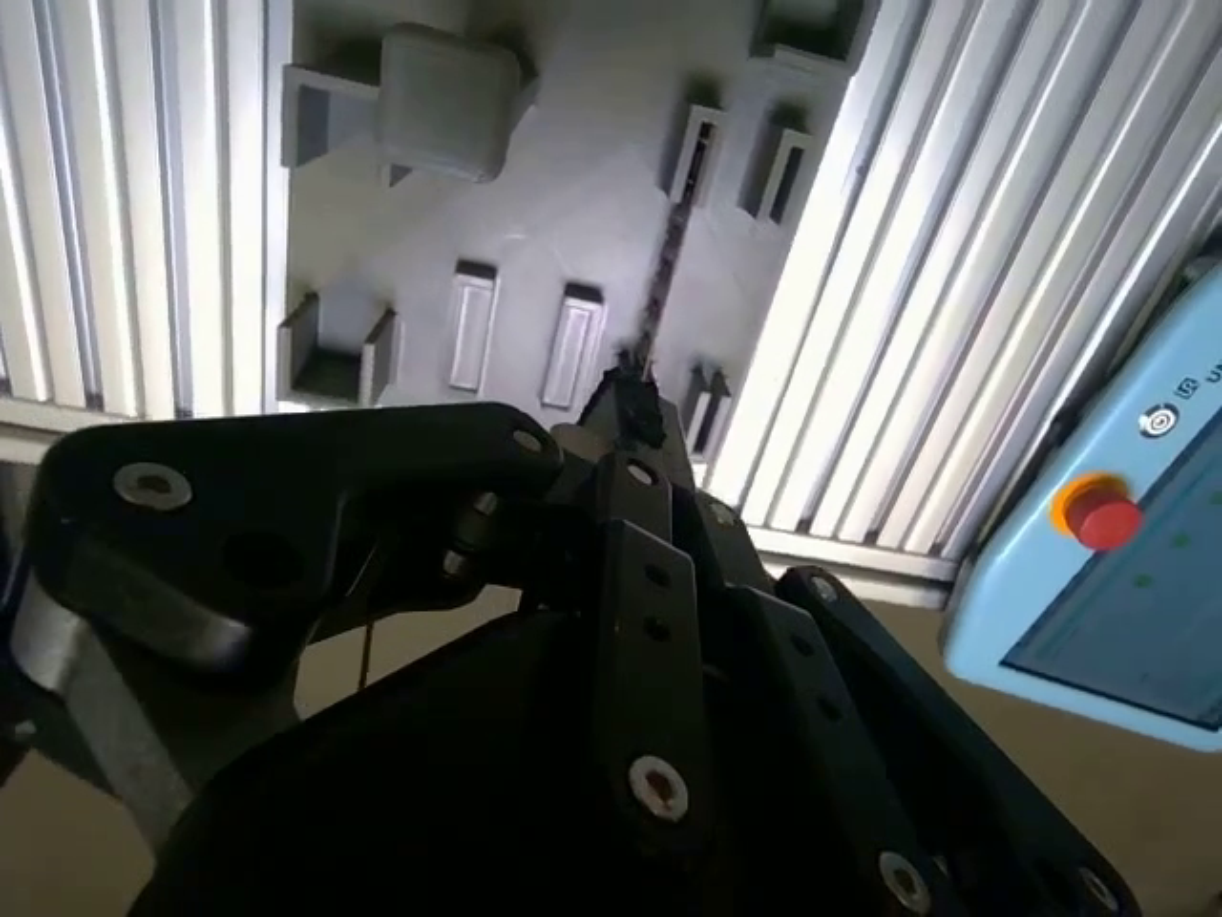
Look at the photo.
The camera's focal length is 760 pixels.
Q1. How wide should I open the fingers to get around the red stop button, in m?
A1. 0.031 m.

